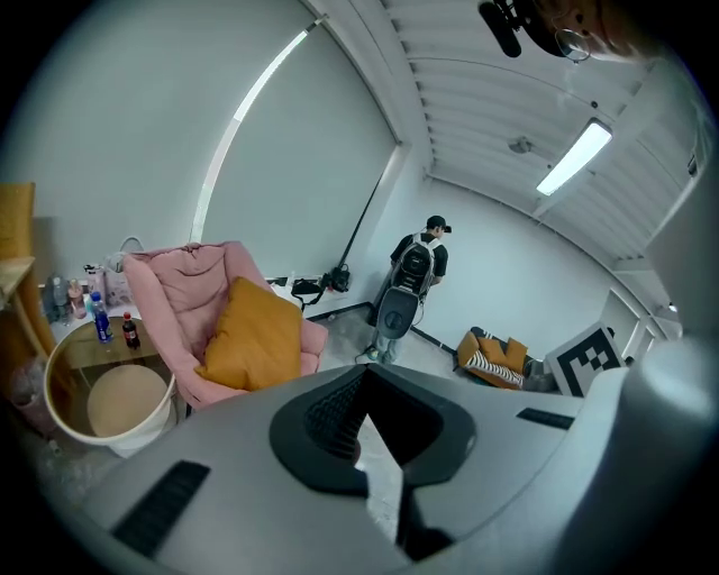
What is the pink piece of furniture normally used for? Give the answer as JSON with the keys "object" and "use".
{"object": "armchair", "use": "sitting"}
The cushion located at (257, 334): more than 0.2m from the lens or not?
Yes.
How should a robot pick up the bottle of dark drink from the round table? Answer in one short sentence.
Grip it gently around the middle and keep it upright as you lift.
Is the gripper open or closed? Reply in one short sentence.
I can't tell for sure, because its fingertips aren't clearly visible.
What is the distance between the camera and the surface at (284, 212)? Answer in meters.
Around 1.21m.
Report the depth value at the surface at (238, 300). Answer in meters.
Around 0.59m.
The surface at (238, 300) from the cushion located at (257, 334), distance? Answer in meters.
Around 0.17m.
